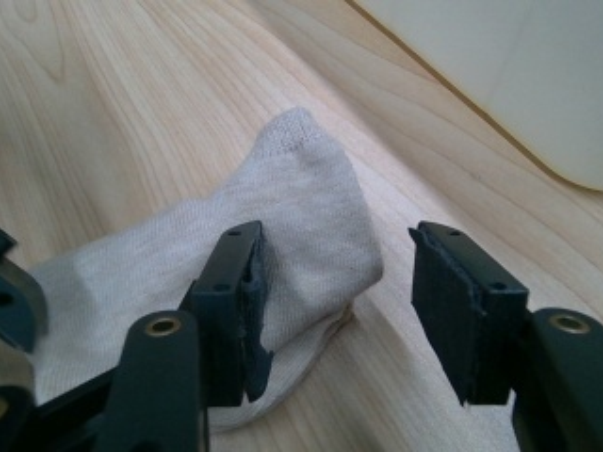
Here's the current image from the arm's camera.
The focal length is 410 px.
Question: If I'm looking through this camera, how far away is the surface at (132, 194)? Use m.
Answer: ~0.144 m

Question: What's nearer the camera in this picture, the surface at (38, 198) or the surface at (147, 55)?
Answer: the surface at (38, 198)

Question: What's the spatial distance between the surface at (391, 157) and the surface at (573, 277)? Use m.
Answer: ~0.071 m

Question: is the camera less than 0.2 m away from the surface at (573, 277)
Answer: yep

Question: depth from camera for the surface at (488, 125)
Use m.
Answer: ~0.158 m

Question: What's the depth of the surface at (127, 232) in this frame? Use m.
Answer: ~0.107 m

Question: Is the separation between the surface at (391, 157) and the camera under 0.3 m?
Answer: yep

